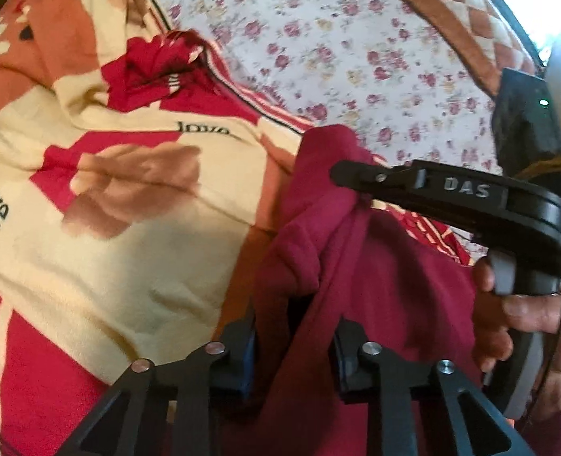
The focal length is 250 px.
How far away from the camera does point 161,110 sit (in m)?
0.230

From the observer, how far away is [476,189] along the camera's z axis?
0.080 metres

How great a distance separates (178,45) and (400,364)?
0.365 m

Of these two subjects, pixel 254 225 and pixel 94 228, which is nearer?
pixel 94 228

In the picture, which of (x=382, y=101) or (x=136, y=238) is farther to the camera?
(x=382, y=101)

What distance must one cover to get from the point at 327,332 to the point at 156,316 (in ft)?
0.277

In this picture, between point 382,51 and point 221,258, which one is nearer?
point 221,258

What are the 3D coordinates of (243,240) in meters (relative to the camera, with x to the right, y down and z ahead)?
(-0.026, 0.008, 0.173)

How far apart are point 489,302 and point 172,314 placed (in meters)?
0.179

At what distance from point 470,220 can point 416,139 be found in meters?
0.327

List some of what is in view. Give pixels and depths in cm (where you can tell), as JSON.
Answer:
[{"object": "dark red garment", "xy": [375, 281]}, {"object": "white bedspread", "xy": [336, 54], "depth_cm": 29.9}, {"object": "quilted brown-trimmed pillow", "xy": [468, 18]}]

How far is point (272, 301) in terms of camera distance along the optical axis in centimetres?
9.5

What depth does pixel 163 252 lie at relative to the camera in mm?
132

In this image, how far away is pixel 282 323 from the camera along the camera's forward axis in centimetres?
9.5

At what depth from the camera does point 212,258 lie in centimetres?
15.0

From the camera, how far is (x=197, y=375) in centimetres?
6.3

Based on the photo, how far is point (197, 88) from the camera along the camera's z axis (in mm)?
272

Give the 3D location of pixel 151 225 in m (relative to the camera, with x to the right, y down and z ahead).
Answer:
(-0.078, -0.002, 0.136)
